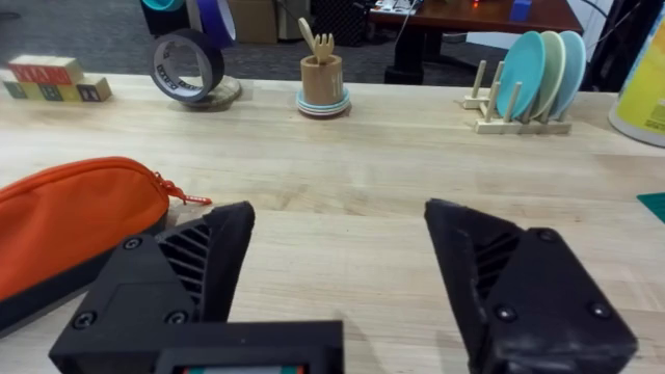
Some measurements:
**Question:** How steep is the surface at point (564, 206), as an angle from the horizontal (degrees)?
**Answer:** 0

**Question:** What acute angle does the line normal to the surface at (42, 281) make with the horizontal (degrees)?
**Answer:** 5

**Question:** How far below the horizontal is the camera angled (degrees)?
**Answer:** 41

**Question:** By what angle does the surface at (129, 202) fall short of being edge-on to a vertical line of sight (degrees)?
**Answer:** 25

